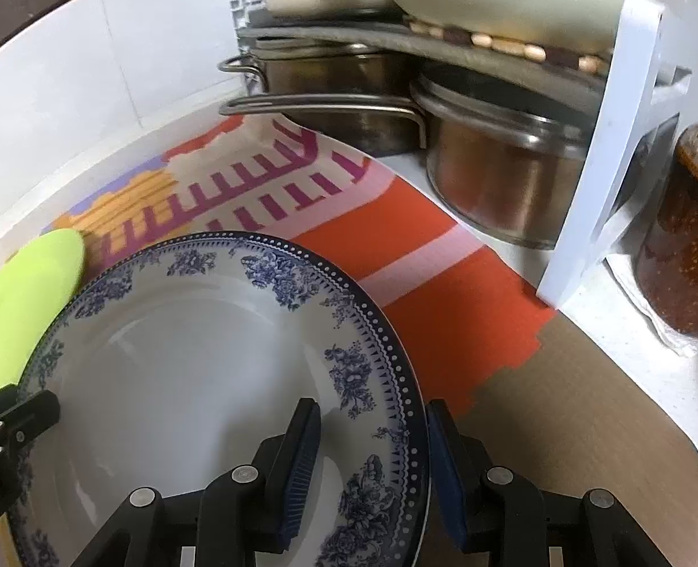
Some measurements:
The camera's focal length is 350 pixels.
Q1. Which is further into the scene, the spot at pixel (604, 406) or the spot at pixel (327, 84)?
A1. the spot at pixel (327, 84)

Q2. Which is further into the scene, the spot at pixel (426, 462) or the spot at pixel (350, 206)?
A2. the spot at pixel (350, 206)

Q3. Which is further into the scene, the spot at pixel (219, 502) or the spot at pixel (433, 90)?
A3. the spot at pixel (433, 90)

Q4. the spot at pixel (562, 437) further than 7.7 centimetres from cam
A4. yes

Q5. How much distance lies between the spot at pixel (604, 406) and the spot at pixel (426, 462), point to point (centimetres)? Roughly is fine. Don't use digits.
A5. eleven centimetres

